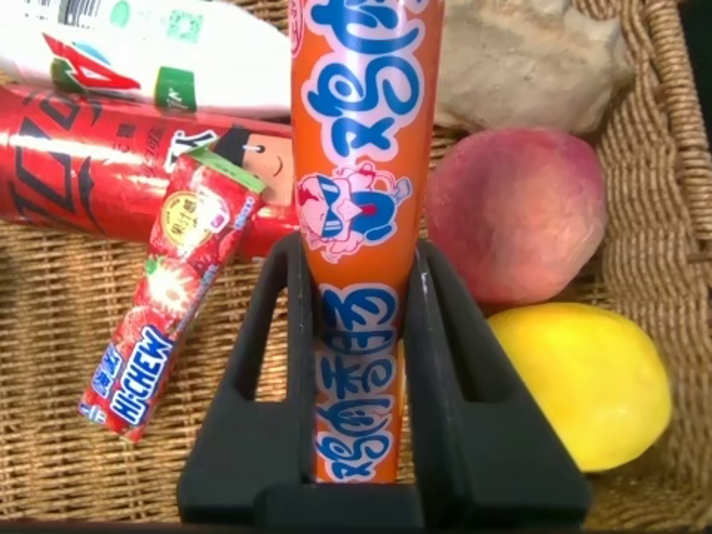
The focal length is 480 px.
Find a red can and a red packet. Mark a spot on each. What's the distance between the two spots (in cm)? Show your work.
Red can: pixel (61, 157), depth ~ 18.0 cm
Red packet: pixel (212, 198), depth ~ 16.6 cm
Difference across the image ~ 6.3 cm
Depth difference = 18.0 - 16.6 = 1.4 cm
Straight-line distance = sqrt(difference across the image**2 + depth difference**2) = sqrt(6.3**2 + 1.4**2) = 6.5 cm
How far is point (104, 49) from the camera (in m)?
0.197
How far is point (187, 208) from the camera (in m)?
0.168
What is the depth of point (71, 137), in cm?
18.0
